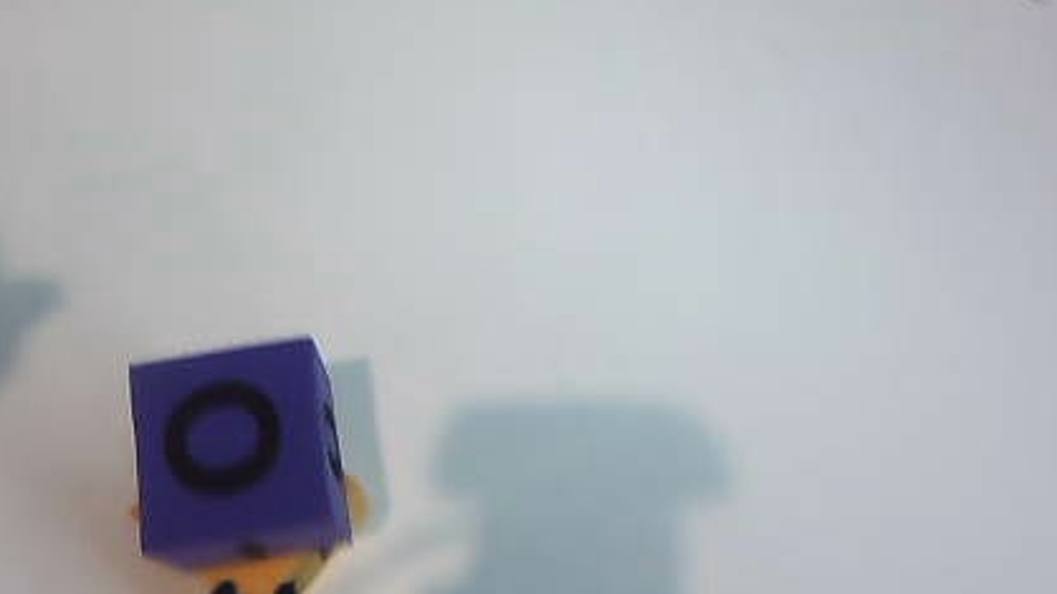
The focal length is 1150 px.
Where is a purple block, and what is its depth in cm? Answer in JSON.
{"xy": [238, 458], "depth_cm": 29.8}
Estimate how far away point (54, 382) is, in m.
0.42
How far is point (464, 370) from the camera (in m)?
0.41
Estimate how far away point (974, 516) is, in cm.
37.3
